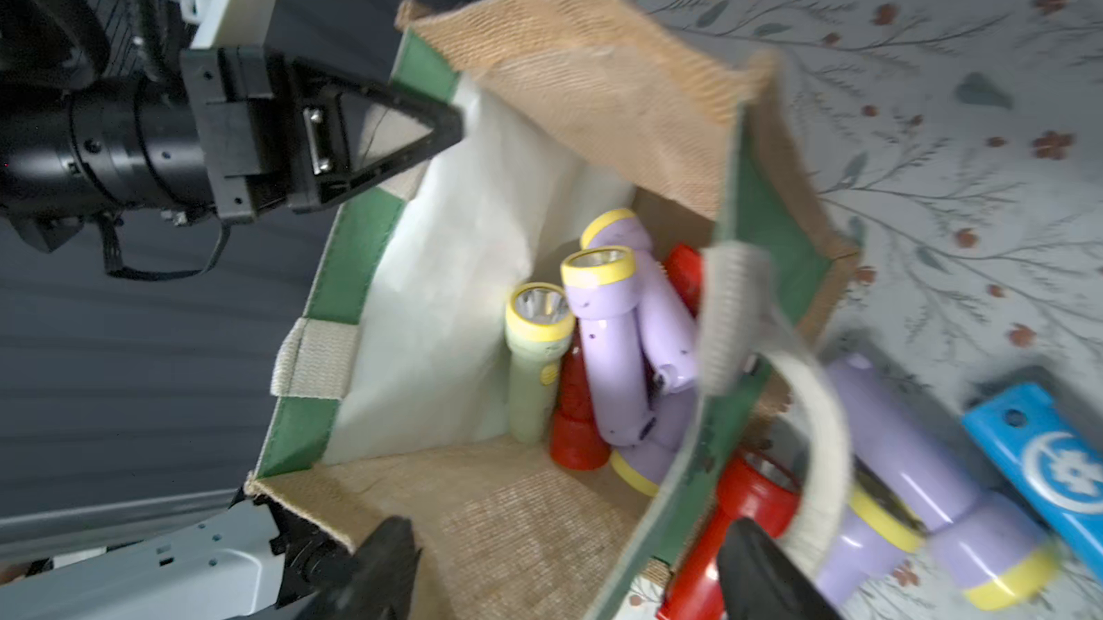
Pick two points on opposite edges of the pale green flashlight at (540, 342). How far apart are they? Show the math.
Real size ≈ 12.0 cm
Opposite edges: (540, 282), (540, 441)
Apparent size = 441 − 282 = 159 px
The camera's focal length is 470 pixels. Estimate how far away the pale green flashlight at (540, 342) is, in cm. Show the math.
Distance = focal length × real size ÷ apparent size = 470 × 12.0 ÷ 159 = 35.5 cm
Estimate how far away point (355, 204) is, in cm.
24.4
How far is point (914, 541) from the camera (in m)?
0.232
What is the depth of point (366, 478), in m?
0.260
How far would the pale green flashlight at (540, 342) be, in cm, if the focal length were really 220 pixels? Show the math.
Distance = focal length × real size ÷ apparent size = 220 × 12.0 ÷ 159 = 16.6 cm
